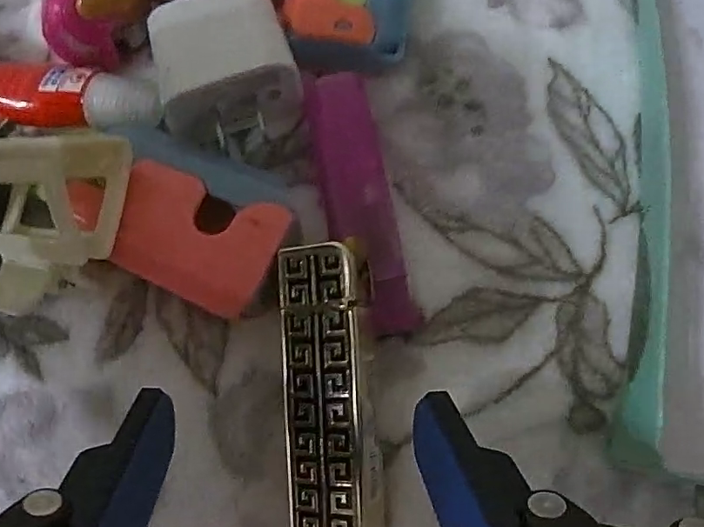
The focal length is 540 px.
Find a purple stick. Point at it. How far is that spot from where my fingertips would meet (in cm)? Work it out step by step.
Where the fingertips would meet: at (292, 407), depth ≈ 12.9 cm
Purple stick: at (358, 186), depth ≈ 15.0 cm
Forward = object depth − fingertip depth = 15.0 − 12.9 = 2.1 cm
Right of the fingertips ≈ 1.9 cm
Down from the fingertips ≈ -5.7 cm
Straight-line distance = √(forward² + right² + down²) = √(2.1² + 1.9² + (-5.7)²) = 6.4 cm
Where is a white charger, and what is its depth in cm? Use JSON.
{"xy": [224, 64], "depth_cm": 14.6}
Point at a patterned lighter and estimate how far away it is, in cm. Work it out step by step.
Pixel: (330, 408)
Edge pixels: (283, 404), (370, 400)
Apparent size = √((370 − 283)² + (404 − 400)²) = 87 px
Physical size ≈ 2.1 cm
Distance from the camera = focal length × physical size / apparent size = 540 × 2.1 / 87 = 13.0 cm
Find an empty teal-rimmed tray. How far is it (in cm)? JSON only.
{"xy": [650, 169], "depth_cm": 13.2}
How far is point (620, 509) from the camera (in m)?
0.122
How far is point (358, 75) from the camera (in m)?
0.159
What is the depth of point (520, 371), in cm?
13.8
